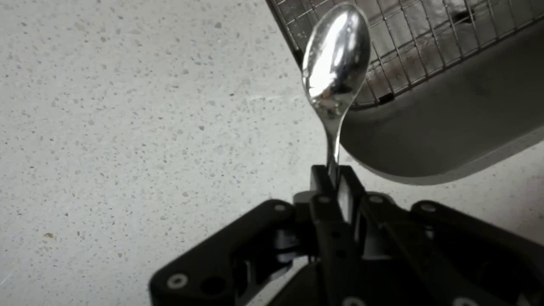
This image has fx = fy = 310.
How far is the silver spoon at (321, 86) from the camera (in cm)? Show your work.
Actual size ≈ 2.9 cm
Endpoints: (302, 81), (356, 96)
Size in the image = √((356 - 302)² + (96 - 81)²) = 56 px
Distance = focal length × actual size / size in the image = 310 × 2.9 / 56 = 16.1 cm
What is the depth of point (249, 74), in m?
0.231
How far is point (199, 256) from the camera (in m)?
0.094
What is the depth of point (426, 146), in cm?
33.5
